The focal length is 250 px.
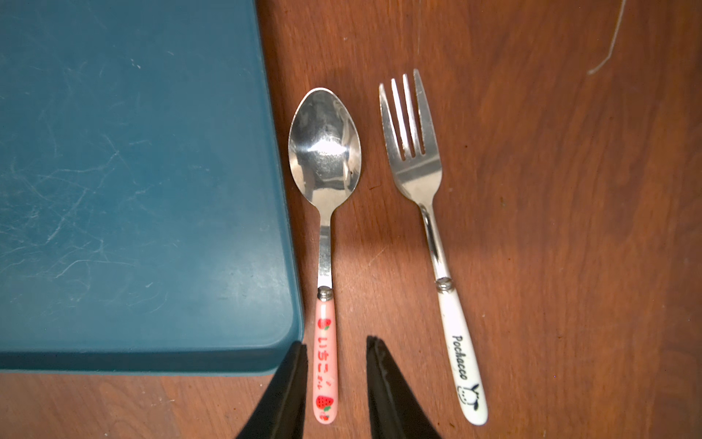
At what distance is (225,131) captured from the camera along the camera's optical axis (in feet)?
0.404

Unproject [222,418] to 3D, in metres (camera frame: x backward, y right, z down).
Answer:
(-0.174, -0.083, 0.134)

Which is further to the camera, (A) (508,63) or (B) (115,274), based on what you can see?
(B) (115,274)

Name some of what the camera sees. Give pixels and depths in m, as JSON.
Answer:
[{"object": "wooden desk", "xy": [569, 228], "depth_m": 0.116}, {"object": "pink-handled spoon", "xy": [324, 151], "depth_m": 0.108}]

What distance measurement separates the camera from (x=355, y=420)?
158mm

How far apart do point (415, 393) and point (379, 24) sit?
183mm

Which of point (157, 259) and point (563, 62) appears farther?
point (157, 259)

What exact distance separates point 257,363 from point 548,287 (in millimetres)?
163

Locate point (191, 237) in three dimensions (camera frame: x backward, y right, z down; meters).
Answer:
(-0.139, -0.084, 0.011)

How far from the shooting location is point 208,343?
0.508 feet

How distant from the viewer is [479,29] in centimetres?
10.3

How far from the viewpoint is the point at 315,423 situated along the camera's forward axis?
0.535 feet

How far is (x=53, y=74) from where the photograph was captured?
0.128 m

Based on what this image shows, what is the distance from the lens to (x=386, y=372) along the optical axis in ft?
0.263

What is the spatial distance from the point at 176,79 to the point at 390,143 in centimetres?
10.9

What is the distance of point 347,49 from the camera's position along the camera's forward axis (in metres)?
0.110

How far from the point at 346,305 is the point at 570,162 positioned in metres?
0.125

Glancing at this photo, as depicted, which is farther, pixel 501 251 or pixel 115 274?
pixel 115 274
